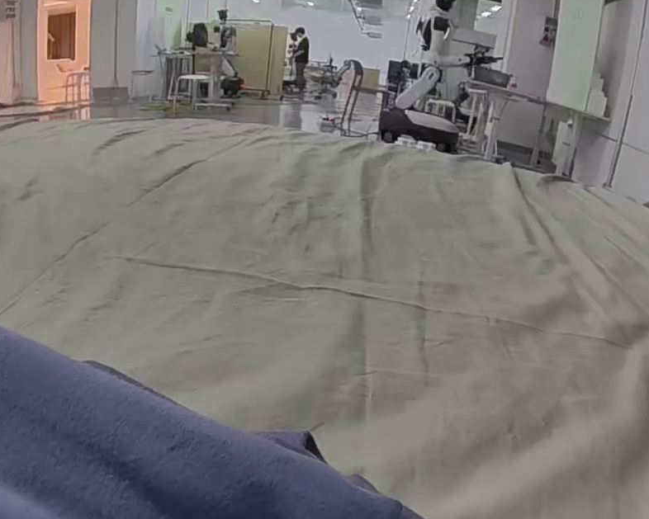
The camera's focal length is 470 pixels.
What distance is point (x=348, y=168) from the camera at?
(A) 107.8 centimetres
(B) 39.6 centimetres
(C) 65.4 centimetres
(C)
What distance is point (x=403, y=448) from the camera at?
(A) 17.4 centimetres
(B) 10.2 centimetres
(A)
What distance is point (x=167, y=106) from the camera at?
(A) 1999.0 centimetres
(B) 568.7 centimetres
(C) 1066.2 centimetres
(B)
What distance is point (x=381, y=353) from the camera at?
(A) 74.6 centimetres
(B) 13.2 centimetres
(C) 41.9 centimetres
(D) 23.5 centimetres
(D)
